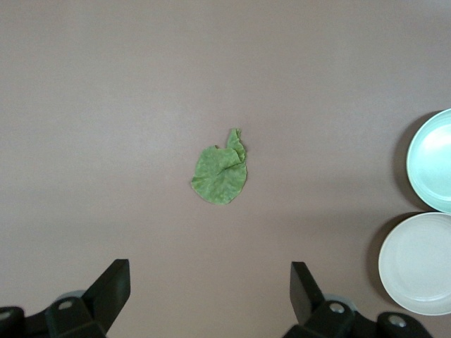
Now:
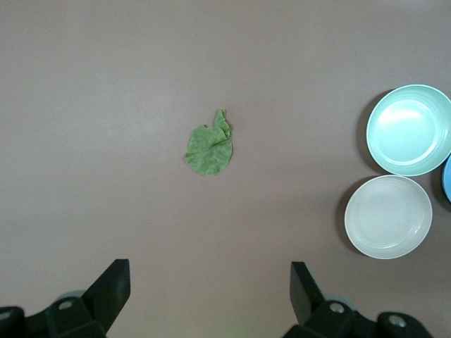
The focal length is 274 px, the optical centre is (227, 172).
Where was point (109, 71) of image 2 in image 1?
[111, 82]
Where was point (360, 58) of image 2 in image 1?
[400, 73]
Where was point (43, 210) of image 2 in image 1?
[30, 234]
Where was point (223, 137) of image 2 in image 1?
[237, 160]
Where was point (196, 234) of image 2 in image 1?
[201, 271]
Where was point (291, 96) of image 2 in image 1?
[317, 115]
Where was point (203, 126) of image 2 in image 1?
[214, 147]
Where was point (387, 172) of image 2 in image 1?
[432, 209]
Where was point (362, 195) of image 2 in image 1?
[401, 234]
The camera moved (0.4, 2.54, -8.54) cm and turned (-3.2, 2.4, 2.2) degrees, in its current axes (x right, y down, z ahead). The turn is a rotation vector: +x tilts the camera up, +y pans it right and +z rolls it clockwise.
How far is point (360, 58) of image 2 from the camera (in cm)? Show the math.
Match in image 1: (400, 73)
Lens distortion: small
Without the rotation = (400, 73) rotated by (3.2, -2.4, -2.2) degrees = (384, 52)
Disparity in x = 384 - 360 = 24 px
Pixels from centre = 384 - 227 = 157 px
Depth = (focal length * move right - pixels from centre * move ahead) / disparity = (274 * 0.4 - 157 * (-8.54)) / 24 = (109.6 - (-1340.78)) / 24 = 1450.38 / 24 = 60.4 cm
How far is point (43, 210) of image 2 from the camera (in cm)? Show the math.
Match in image 1: (30, 234)
Lens distortion: small
Without the rotation = (30, 234) rotated by (3.2, -2.4, -2.2) degrees = (17, 228)
Disparity in x = 17 - 43 = -26 px
Pixels from centre = 17 - 227 = -210 px
Depth = (focal length * move right - pixels from centre * move ahead) / disparity = (274 * 0.4 - (-210) * (-8.54)) / (-26) = (109.6 - 1793.4) / (-26) = -1683.8 / (-26) = 64.8 cm
